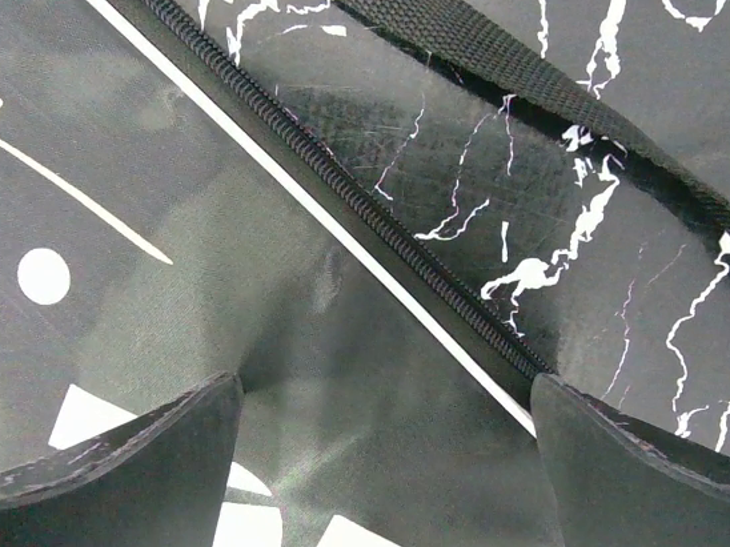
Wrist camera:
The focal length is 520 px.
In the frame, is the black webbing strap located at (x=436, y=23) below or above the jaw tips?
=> above
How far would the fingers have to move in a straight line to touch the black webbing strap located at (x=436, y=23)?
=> about 3.9 in
